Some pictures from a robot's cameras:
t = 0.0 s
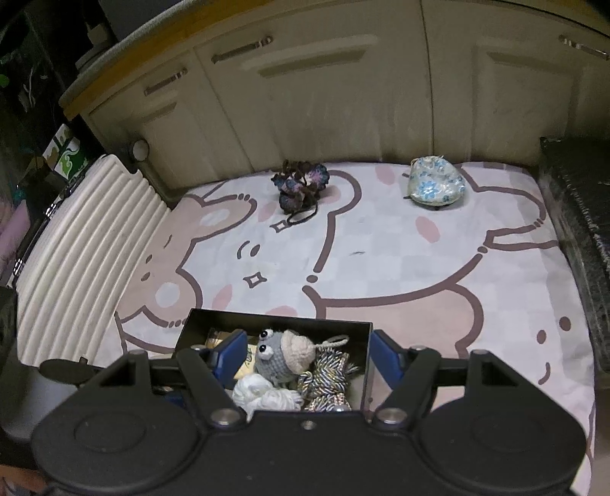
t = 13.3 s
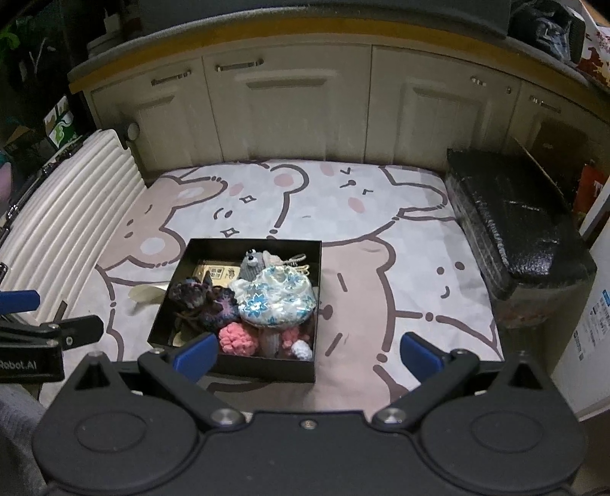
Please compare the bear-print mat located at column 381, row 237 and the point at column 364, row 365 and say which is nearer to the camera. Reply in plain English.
The point at column 364, row 365 sits closer.
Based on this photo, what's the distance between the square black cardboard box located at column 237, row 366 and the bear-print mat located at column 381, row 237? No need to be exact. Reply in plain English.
About 12 in.
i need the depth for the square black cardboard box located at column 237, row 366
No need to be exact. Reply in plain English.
That's 12 in.
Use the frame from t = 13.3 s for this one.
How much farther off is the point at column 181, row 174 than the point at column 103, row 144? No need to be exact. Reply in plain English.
That's about 7 in.
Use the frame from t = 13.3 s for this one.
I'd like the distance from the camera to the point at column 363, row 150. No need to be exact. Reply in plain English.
24 in or so.
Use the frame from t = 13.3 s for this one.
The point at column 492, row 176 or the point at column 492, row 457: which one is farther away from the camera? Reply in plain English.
The point at column 492, row 176, it's more distant.
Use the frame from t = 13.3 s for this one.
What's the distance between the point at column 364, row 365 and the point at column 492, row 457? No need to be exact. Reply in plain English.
Best guess: 12 in.
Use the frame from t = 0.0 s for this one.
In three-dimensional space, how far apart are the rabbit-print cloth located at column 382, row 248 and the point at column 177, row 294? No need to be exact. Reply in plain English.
Looks like 12 in.
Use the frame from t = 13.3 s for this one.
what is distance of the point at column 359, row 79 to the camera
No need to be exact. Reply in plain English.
The depth is 19 in.
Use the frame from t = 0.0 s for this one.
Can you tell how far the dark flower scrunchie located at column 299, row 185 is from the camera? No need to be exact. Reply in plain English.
I'd say 16 in.
